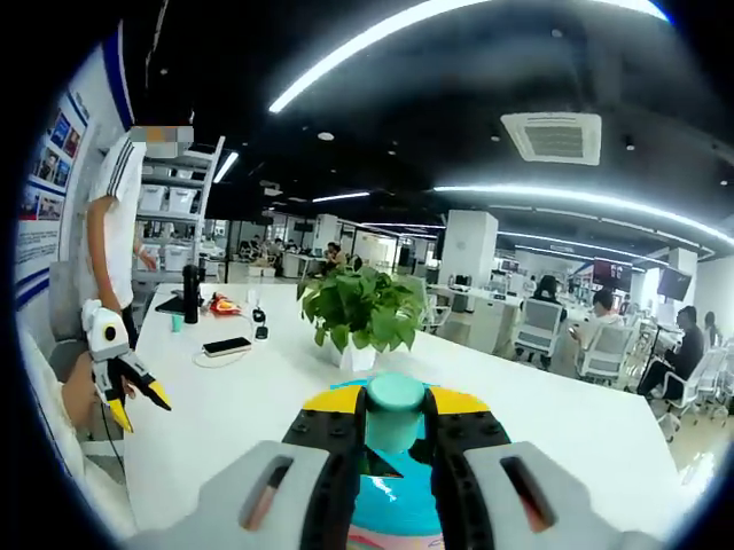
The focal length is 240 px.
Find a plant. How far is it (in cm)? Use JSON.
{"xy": [359, 315], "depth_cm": 60.9}
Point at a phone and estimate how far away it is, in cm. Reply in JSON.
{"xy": [227, 344], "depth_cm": 62.2}
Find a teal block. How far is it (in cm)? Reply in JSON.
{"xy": [396, 415], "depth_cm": 10.3}
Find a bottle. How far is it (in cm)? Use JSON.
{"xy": [192, 309], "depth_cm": 70.4}
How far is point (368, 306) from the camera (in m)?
0.615
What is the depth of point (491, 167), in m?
3.045
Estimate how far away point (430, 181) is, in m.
4.202
